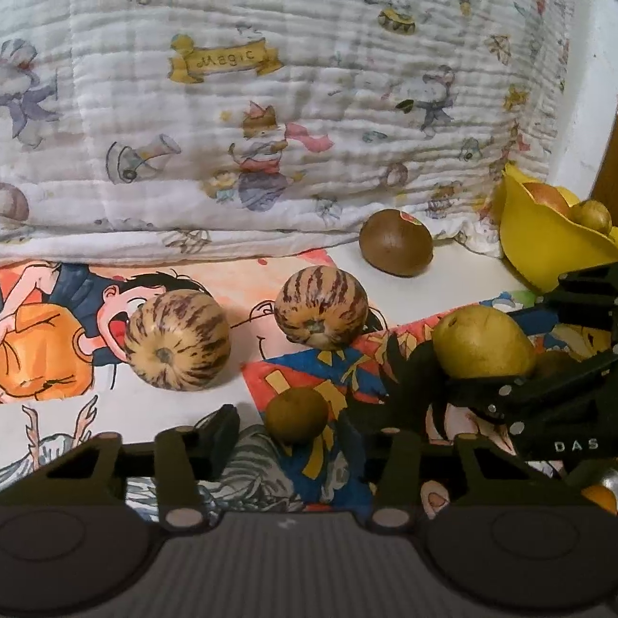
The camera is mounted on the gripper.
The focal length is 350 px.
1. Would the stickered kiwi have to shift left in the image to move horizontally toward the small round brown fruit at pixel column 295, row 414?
Yes.
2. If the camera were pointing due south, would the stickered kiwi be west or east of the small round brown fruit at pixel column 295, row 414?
West.
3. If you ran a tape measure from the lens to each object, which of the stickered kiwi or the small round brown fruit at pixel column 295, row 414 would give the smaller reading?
The small round brown fruit.
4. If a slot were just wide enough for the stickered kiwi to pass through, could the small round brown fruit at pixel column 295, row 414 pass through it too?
Yes.
